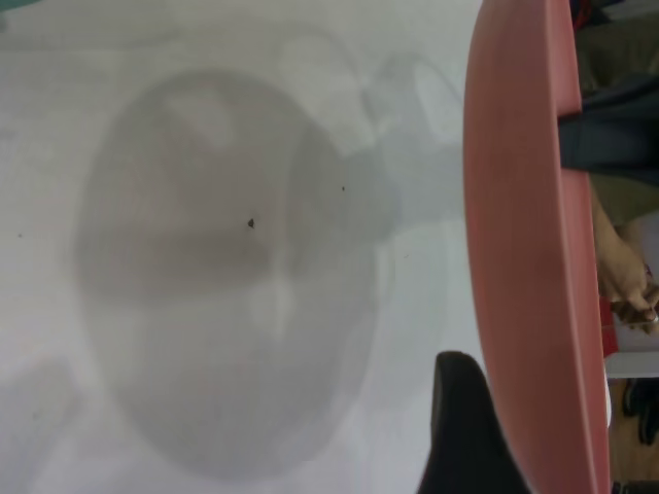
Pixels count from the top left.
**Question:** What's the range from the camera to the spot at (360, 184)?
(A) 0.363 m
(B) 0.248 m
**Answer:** B

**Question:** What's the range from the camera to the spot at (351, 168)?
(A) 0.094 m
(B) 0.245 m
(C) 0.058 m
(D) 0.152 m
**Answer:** B

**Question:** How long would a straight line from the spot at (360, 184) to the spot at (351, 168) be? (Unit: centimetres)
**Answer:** 0.8 cm

